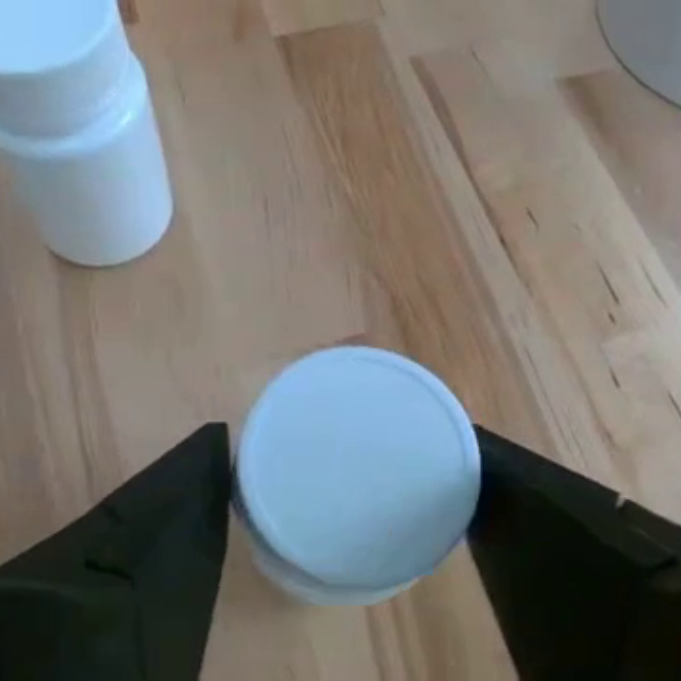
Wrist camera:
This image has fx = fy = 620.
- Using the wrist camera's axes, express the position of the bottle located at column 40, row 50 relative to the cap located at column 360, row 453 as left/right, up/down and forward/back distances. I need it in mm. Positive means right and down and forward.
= -57, -71, 30
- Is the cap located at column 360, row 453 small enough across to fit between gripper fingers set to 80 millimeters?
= yes
